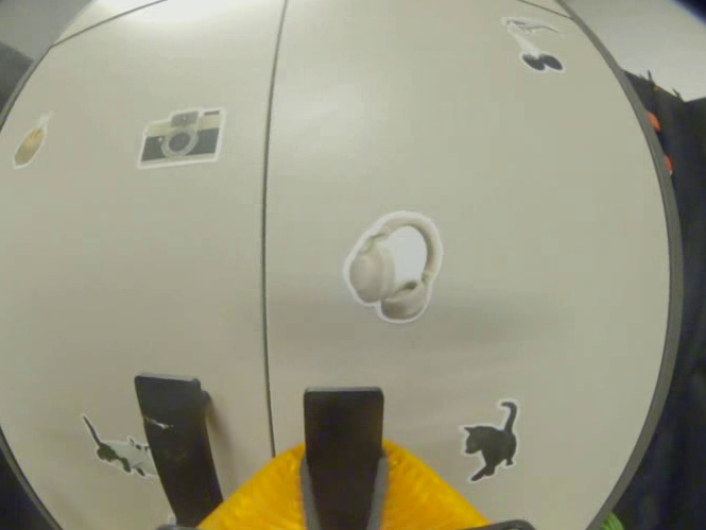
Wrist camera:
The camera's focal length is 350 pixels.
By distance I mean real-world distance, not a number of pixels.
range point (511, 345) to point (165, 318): 17.5 cm
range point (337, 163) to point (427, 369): 11.9 cm
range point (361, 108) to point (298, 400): 16.9 cm
